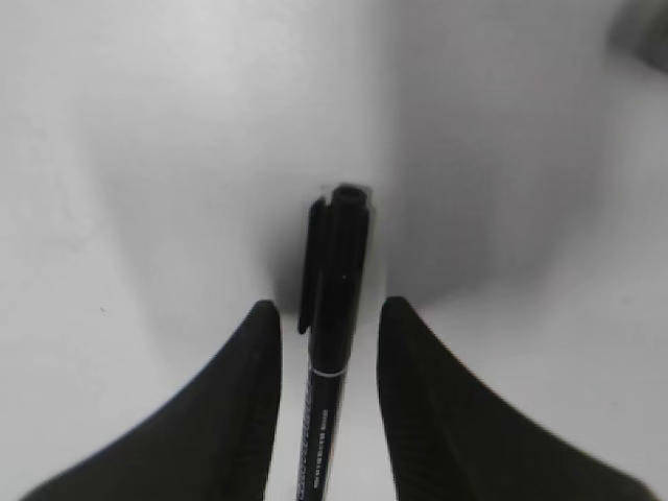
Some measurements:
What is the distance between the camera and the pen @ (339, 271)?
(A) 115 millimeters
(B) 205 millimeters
(A)
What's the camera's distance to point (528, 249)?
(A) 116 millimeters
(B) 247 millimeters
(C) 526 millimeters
(A)
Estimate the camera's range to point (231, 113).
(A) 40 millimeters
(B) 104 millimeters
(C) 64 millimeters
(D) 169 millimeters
(B)
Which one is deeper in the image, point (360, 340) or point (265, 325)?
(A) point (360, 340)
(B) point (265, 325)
(A)
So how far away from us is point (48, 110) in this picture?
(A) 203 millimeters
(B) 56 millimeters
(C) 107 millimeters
(C)
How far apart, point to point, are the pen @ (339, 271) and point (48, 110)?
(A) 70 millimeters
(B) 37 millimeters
(A)
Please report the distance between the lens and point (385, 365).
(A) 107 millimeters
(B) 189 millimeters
(A)
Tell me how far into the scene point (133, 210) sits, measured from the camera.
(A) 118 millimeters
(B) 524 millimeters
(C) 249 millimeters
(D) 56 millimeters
(A)
